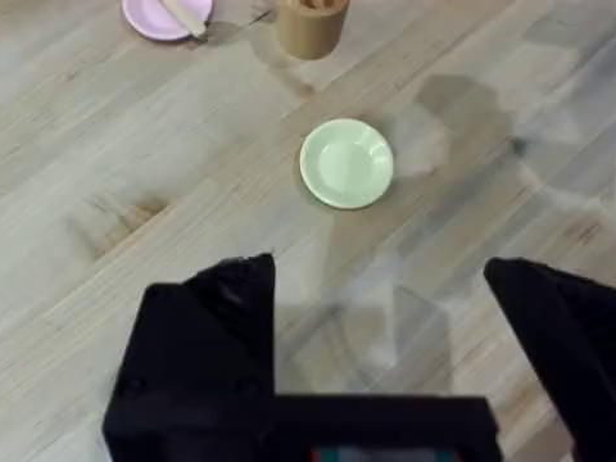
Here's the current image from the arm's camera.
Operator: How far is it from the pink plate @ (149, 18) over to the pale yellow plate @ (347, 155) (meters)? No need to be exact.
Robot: 0.22
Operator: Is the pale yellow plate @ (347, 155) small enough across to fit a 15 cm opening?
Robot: Yes
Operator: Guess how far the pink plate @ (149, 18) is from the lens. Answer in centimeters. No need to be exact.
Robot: 42
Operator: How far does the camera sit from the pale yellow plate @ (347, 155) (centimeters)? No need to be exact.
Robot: 40
